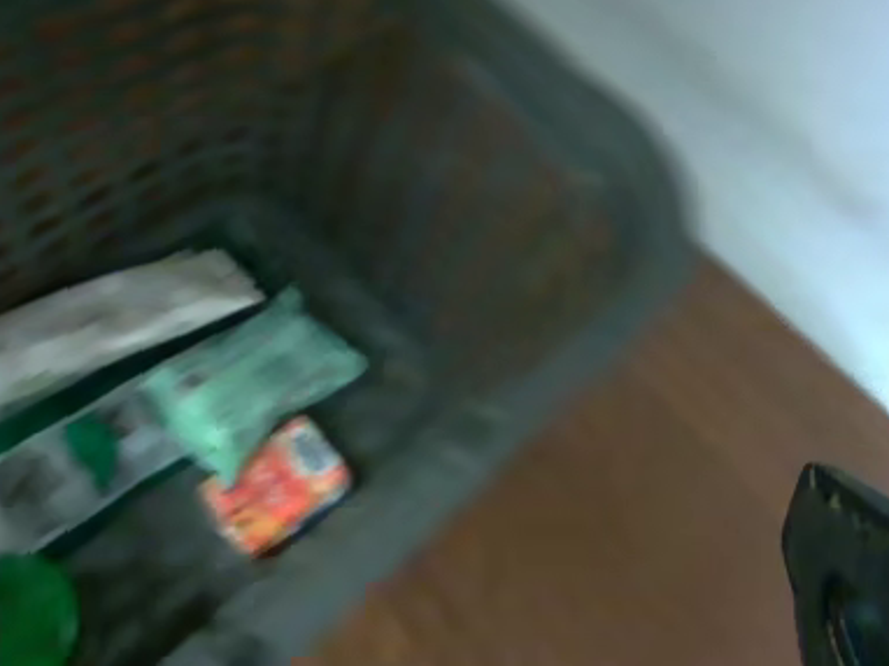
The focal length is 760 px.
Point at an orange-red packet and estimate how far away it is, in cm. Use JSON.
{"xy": [289, 487], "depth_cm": 45.3}
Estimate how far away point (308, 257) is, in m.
0.557
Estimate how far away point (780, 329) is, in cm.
64.4
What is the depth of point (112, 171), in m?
0.467
